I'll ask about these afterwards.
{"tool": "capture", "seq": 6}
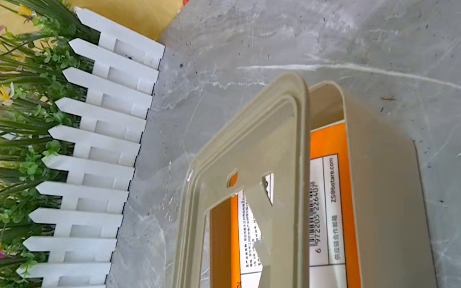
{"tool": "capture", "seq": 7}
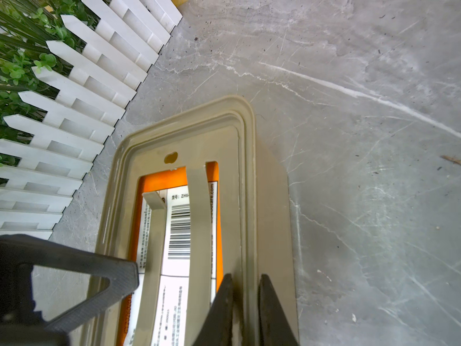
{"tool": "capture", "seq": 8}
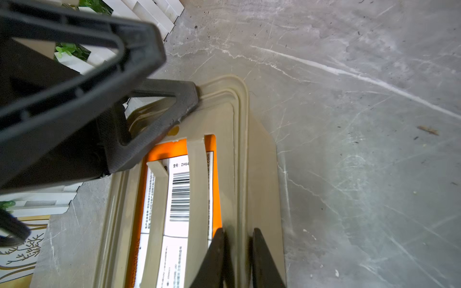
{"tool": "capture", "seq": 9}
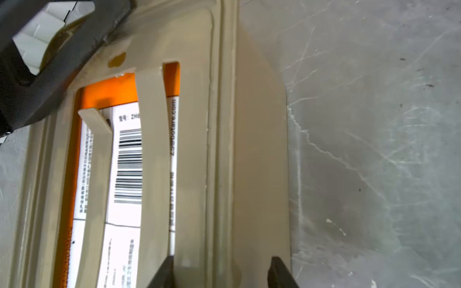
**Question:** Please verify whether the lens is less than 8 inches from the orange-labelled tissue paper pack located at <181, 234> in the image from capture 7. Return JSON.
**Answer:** {"result": true}

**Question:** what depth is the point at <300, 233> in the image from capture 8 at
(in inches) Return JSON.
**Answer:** {"result_in": 5}

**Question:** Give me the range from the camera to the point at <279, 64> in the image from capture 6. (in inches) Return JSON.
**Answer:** {"result_in": 13}

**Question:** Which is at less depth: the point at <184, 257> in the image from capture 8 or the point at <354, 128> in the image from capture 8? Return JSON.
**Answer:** {"result": "point at <184, 257> in the image from capture 8"}

